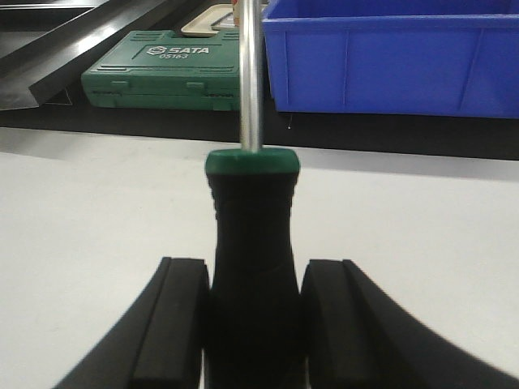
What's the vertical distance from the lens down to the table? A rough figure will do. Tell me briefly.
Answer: It's 16 inches up.
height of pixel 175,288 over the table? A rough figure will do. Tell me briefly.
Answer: Its height is 13 inches.
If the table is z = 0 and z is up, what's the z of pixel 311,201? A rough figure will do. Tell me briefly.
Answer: It's 0 inches up.
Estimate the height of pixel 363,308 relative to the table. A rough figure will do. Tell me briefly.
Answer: It's 13 inches up.
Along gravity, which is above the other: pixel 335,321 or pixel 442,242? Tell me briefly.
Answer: It's pixel 335,321.
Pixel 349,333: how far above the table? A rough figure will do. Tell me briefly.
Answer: It's 13 inches up.
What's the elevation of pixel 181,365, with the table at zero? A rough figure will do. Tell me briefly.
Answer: It's 13 inches up.
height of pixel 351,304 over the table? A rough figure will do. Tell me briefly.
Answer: Its height is 13 inches.
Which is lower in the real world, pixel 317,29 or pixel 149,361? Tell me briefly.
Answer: Pixel 317,29 is lower.
